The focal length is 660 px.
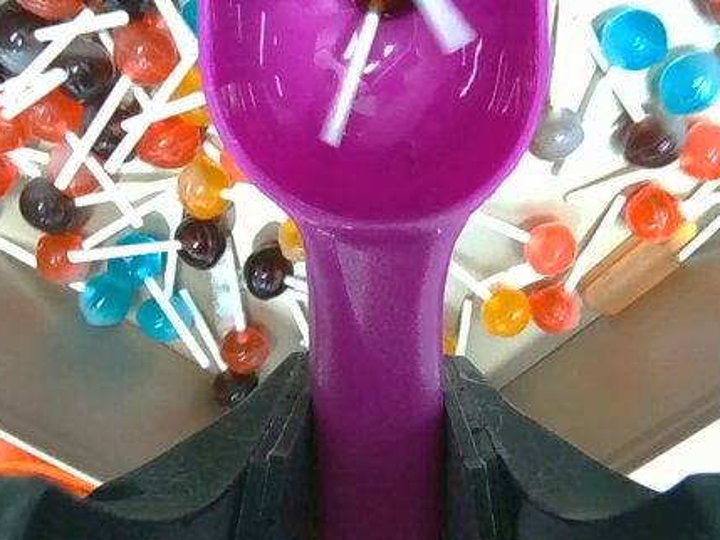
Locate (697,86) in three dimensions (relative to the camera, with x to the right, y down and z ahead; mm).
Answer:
(83, -45, 160)

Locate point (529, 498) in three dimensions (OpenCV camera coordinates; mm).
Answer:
(18, 24, 69)

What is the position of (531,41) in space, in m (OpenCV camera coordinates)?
(0.027, -0.036, 0.105)

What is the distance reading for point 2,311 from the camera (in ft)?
0.591

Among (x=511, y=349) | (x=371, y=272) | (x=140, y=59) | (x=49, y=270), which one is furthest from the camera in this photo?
(x=511, y=349)

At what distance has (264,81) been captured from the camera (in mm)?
115

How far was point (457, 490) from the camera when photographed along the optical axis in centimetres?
9.6

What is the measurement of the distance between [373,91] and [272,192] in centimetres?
2.8

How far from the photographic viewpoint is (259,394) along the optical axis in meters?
0.115

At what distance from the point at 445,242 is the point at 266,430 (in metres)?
0.040

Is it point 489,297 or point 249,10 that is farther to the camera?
point 489,297

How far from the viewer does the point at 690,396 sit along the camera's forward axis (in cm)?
16.3

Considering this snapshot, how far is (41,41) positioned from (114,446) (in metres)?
0.104

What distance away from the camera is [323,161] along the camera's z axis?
113 millimetres

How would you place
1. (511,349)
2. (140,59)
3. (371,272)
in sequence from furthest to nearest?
(511,349), (140,59), (371,272)

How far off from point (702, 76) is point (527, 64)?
8.0 centimetres

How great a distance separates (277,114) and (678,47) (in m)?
0.108

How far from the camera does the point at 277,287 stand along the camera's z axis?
0.188 m

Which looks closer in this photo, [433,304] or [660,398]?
[433,304]

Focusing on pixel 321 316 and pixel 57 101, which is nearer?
pixel 321 316

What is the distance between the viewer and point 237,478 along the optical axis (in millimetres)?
80

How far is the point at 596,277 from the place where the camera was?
194mm

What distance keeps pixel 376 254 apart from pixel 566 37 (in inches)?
3.60
